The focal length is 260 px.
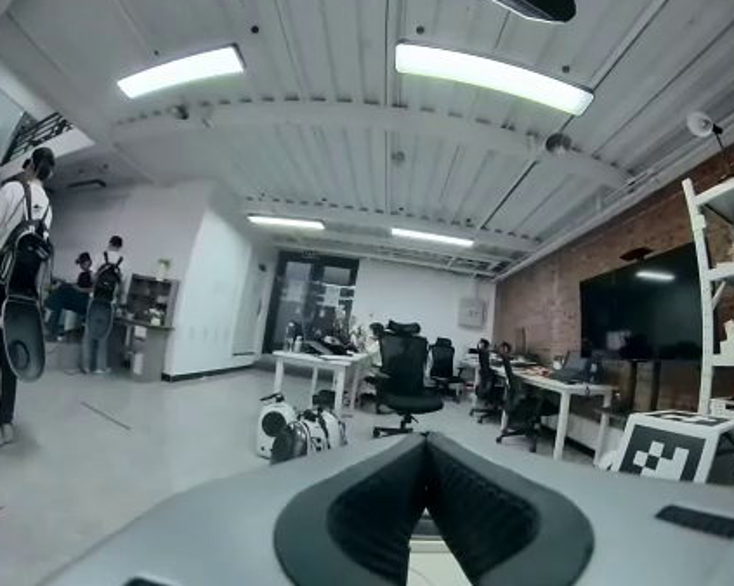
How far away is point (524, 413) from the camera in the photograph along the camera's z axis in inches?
84.57

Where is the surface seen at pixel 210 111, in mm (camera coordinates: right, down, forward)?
(-1616, -1782, 2231)

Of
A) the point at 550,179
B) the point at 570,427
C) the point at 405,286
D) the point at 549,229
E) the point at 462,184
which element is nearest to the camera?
the point at 570,427

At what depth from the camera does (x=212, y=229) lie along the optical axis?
3813 millimetres

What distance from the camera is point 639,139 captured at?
136.3 cm

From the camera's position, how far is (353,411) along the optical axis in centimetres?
305.3

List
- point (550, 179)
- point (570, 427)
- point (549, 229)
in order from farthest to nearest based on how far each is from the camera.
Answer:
point (549, 229) > point (550, 179) > point (570, 427)

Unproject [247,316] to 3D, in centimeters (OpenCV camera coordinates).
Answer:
(-236.4, 43.9, 508.9)

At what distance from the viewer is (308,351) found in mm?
2277

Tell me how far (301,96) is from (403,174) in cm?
144.4

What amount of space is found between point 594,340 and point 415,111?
97.90 inches

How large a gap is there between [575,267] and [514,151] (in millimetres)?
1733

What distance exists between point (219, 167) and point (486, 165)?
3472 mm

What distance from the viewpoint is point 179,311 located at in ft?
10.95

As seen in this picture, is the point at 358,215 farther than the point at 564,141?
Yes

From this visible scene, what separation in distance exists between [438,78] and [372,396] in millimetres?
3835

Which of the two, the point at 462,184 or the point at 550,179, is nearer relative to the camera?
the point at 550,179

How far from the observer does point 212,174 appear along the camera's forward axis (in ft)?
11.68

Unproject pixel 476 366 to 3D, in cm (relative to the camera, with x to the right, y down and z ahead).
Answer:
(184.8, 127.7, 409.3)

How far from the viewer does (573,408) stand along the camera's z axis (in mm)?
2106

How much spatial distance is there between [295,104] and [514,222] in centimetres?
323.5

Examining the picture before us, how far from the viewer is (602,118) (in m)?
1.40

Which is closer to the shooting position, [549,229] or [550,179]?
[550,179]
